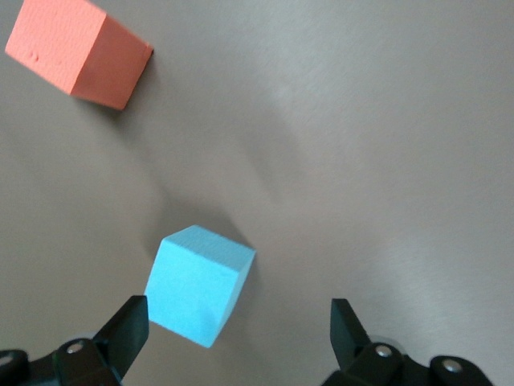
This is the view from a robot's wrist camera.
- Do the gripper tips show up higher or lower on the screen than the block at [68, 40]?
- In the shot, the gripper tips appear lower than the block at [68, 40].
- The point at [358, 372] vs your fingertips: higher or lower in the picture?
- In the picture, the point at [358, 372] appears lower than the fingertips.
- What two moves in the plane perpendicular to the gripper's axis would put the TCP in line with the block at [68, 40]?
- It's 11.8cm to the left and 16.2cm up in the gripper's frame.
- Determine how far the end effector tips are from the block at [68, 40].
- It's 20.9cm.
